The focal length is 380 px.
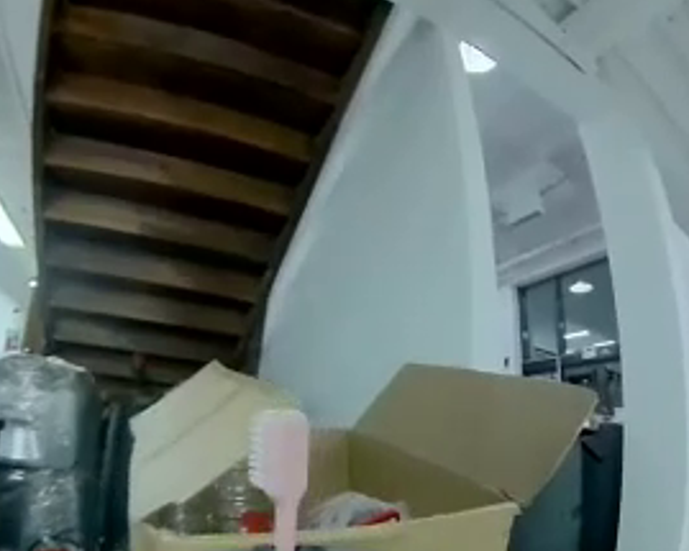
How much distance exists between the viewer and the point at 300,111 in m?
1.694

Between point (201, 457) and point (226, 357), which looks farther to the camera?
point (226, 357)

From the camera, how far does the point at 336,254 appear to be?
5.827 ft

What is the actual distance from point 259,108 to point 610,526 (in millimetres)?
2267

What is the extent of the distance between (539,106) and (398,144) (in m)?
4.656

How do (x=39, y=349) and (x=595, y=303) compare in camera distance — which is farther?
(x=595, y=303)

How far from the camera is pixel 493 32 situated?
1384 mm

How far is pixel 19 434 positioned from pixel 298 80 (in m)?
1.758

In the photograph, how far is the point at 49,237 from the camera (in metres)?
1.644

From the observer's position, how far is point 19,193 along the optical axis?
7.531ft

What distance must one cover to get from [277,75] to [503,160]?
5.291m

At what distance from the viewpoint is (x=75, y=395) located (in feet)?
3.961

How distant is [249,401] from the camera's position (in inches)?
21.39

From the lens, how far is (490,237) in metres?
1.078

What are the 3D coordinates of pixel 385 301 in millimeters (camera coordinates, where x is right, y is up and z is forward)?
(140, -85, 1320)

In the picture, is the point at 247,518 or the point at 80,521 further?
the point at 80,521

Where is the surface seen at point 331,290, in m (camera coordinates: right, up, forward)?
(-0.055, -0.067, 1.728)

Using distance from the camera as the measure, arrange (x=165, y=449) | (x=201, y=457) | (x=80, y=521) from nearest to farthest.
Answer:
(x=201, y=457), (x=165, y=449), (x=80, y=521)

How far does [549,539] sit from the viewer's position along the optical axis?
974mm

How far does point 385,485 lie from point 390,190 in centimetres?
102.8

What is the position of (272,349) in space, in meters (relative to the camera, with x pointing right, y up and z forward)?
(-0.438, -0.454, 2.314)

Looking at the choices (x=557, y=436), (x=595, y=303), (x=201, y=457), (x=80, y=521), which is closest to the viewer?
(x=201, y=457)

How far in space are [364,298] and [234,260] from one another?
0.916m
